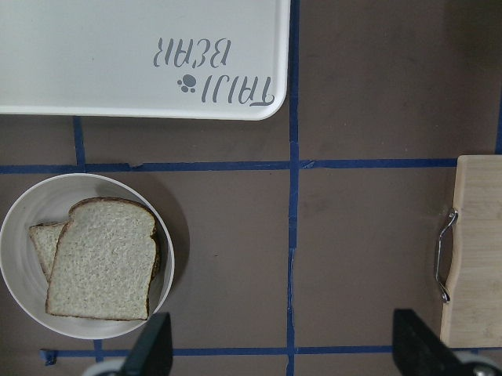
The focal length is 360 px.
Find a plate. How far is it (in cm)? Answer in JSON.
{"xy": [48, 201], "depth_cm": 41.4}
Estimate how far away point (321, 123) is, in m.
0.410
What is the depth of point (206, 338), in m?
0.458
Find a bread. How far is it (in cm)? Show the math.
Position in the image: (107, 251)
Edges: (95, 318), (114, 198)
Span in pixels = sqrt((114 - 95)^2 + (318 - 198)^2) = 121 px
True span: about 13.3 cm
Depth = focal length * true span / span in pixels = 360 * 13.3 / 121 = 39.6 cm
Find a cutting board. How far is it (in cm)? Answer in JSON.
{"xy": [471, 324], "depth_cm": 44.0}
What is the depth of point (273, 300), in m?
0.449
